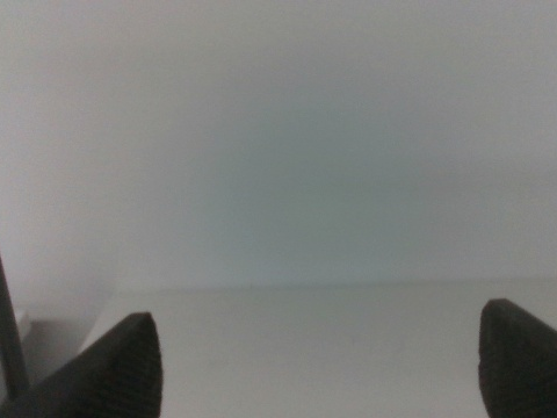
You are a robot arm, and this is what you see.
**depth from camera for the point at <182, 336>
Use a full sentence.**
The point at <182, 336> has a depth from the camera of 23.4 in.

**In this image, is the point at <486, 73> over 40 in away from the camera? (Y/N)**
N.

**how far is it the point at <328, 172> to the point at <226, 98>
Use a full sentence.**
A string stretched from the point at <328, 172> to the point at <226, 98> would measure 5.9 in.

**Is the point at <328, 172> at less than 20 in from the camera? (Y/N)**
N.

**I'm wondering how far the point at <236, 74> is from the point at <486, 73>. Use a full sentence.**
The actual distance between the point at <486, 73> and the point at <236, 74> is close to 11.3 in.

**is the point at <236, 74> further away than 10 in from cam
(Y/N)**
Y.

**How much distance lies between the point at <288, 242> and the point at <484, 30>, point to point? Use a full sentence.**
The point at <288, 242> and the point at <484, 30> are 13.3 in apart.

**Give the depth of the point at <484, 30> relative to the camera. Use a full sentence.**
Along the camera's viewing axis, the point at <484, 30> is 22.9 in out.

